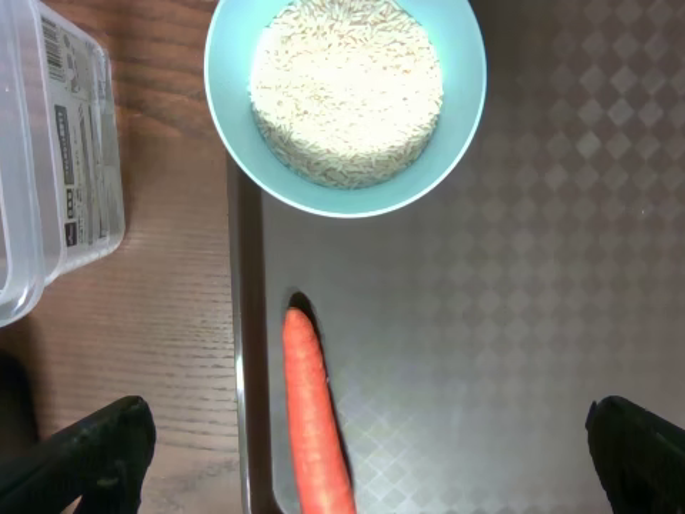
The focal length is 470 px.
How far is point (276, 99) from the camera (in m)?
0.229
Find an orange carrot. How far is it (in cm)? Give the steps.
Pixel: (321, 476)
Opposite edges: (289, 416), (331, 408)
Size in the image = √((331 - 289)² + (416 - 408)²) = 43 px
True size ≈ 2.3 cm
Depth = focal length × true size / size in the image = 470 × 2.3 / 43 = 25.1 cm
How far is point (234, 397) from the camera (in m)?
0.267
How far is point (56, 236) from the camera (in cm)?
17.2
